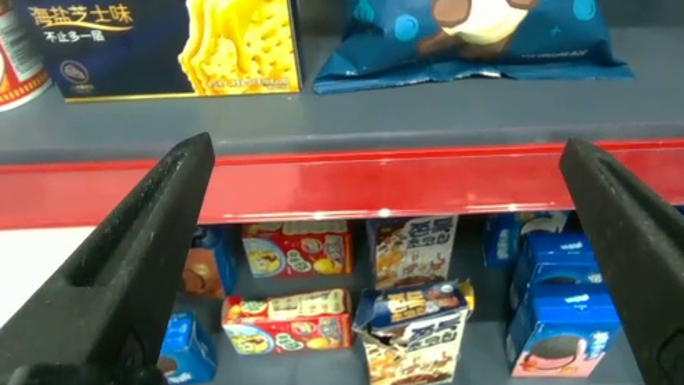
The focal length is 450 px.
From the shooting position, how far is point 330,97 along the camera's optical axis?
0.296 metres

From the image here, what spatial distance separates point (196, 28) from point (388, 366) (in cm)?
41.0

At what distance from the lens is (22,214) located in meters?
0.280

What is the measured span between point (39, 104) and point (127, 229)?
277 millimetres

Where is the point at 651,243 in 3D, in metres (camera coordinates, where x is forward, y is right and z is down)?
(0.086, 0.060, 0.010)

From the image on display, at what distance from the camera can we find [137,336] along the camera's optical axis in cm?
8.4

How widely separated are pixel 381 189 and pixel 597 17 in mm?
174

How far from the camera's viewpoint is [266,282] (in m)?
0.699

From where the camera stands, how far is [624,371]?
1.907ft

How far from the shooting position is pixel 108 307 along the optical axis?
0.076 meters

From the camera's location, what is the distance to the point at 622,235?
0.095 m

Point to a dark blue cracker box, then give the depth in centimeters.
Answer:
[138, 6], 26.1 centimeters

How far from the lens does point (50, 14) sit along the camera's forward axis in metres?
0.266

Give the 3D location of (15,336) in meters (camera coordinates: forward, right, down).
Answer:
(0.071, -0.050, 0.022)

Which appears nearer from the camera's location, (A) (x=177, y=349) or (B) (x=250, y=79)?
(B) (x=250, y=79)

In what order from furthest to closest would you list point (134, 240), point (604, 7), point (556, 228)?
point (556, 228) → point (604, 7) → point (134, 240)

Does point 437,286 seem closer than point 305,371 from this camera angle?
Yes
